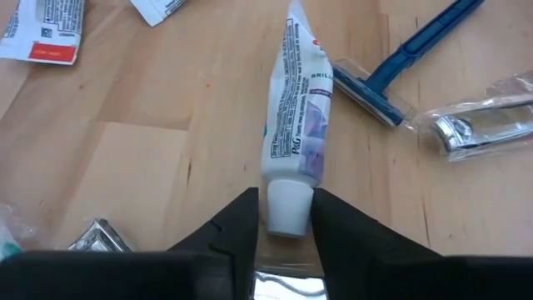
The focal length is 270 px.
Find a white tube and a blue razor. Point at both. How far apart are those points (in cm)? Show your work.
White tube: pixel (302, 73), depth ≈ 10.7 cm
Blue razor: pixel (365, 91), depth ≈ 12.0 cm
Difference in the image plane ≈ 3.0 cm
Depth difference = 12.0 - 10.7 = 1.3 cm
Total distance = sqrt(difference in the image plane^2 + depth difference^2) = sqrt(3.0^2 + 1.3^2) = 3.3 cm
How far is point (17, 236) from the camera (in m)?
0.11
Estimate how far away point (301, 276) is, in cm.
9.9
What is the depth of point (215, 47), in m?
0.14
